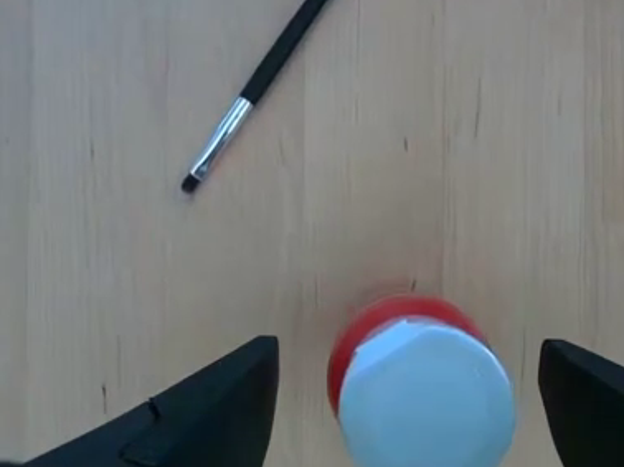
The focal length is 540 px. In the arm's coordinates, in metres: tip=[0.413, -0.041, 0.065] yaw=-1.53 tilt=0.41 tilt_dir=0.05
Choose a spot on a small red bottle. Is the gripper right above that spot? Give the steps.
Small red bottle: at (411, 398)
Going straight down, the gripper lands at: (407, 360)
Error right in the image ≈ -0.002 m
Error up in the image ≈ -0.002 m
Image right, in the arm's axes = (cos(yaw), sin(yaw)) = (cos(-1.53), sin(-1.53)) = (0.041, -0.999)
Image up, in the arm's axes = (-sin(yaw), cos(yaw)) = (0.999, 0.041)
Move = error right * image right + error up * image up = -0.002 * (0.041, -0.999) + (-0.002) * (0.999, 0.041) = (-0.002, 0.002) m
New position = tip + move = (0.413, -0.041) + (-0.002, 0.002) = (0.411, -0.039) m
Length of the move = sqrt((-0.002)^2 + 0.002^2) = 0.003 m
Lined up (within 0.02 m)? 0.003 < 0.02, so yes
